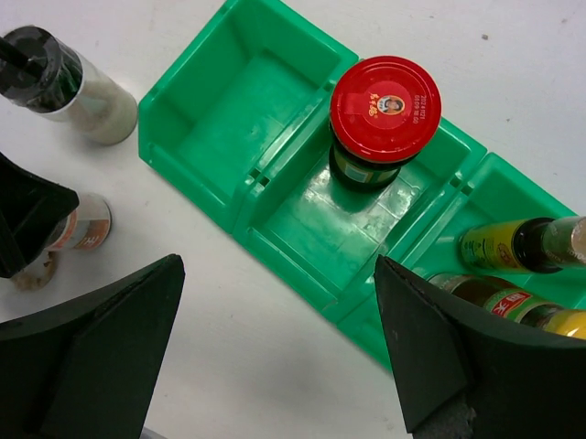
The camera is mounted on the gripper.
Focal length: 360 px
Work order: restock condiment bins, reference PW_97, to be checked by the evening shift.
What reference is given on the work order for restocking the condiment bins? PW_97
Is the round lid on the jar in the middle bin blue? No, it's red.
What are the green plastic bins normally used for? They are used for holding and sorting small items.
Given the green tray at pixel column 244, row 128 and pixel column 409, row 228, return the one farther from the camera. the green tray at pixel column 244, row 128
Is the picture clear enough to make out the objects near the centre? Yes, they are reasonably clear.
